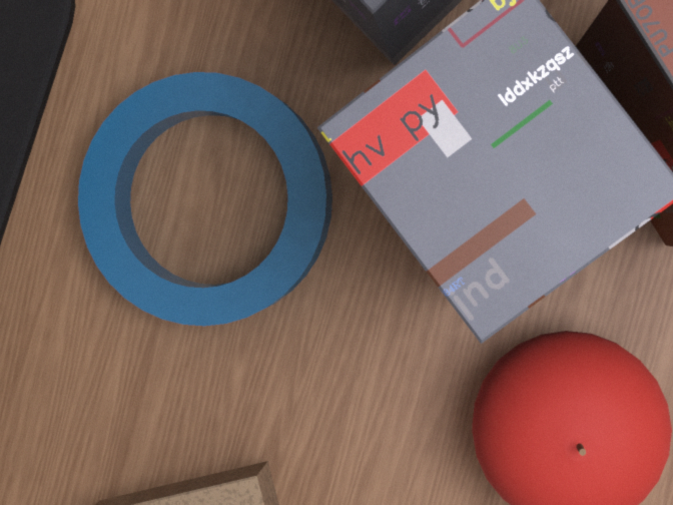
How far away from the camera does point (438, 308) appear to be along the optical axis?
1.636ft

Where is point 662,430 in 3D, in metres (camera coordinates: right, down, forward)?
(0.124, 0.068, 0.435)

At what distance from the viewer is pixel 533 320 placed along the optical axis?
0.495 m

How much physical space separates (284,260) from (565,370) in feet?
0.415

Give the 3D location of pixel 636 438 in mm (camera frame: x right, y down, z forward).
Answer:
(112, 69, 426)

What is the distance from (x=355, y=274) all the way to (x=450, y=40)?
8.38 inches

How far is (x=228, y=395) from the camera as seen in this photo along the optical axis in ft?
1.673

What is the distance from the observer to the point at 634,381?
433 millimetres

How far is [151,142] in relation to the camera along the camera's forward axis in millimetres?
509

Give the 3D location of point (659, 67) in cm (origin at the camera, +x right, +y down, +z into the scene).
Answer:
(8.9, -5.1, 31.4)

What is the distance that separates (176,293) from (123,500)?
97 mm

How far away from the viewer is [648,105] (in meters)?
0.356

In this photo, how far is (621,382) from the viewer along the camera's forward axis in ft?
1.412

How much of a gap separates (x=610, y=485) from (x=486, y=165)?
0.584 feet

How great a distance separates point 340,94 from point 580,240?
0.221 m

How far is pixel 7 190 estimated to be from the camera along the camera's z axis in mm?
508

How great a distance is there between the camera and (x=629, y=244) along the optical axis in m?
0.489
